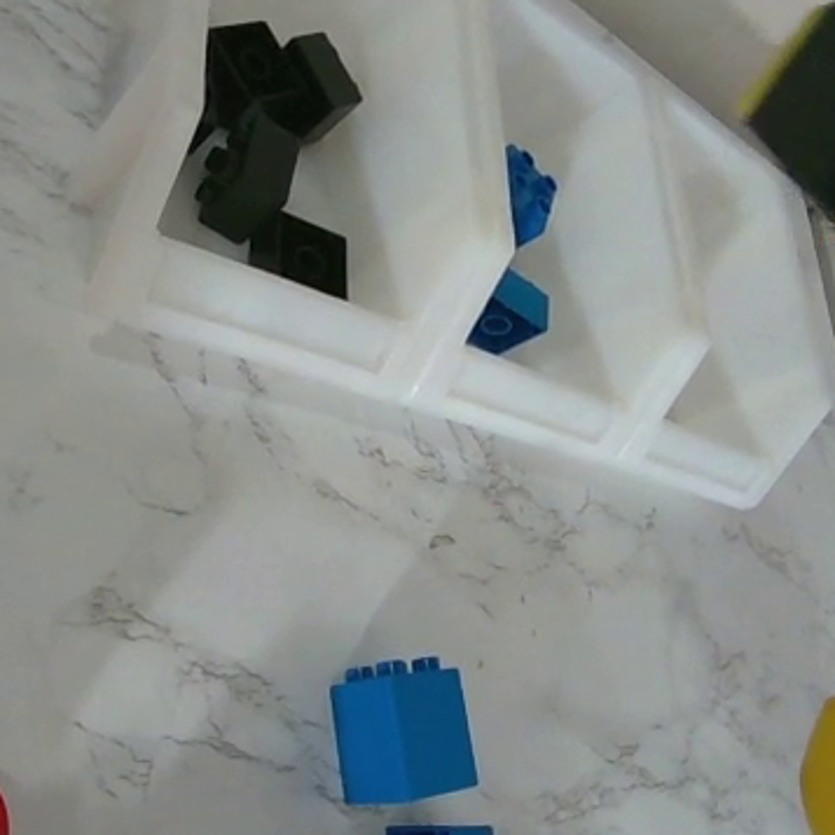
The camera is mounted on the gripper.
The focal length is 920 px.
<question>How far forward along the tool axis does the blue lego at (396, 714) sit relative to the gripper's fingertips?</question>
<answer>~14.0 cm</answer>
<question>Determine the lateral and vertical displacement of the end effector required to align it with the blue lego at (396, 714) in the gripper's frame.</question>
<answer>right by 1.6 cm; down by 13.9 cm</answer>
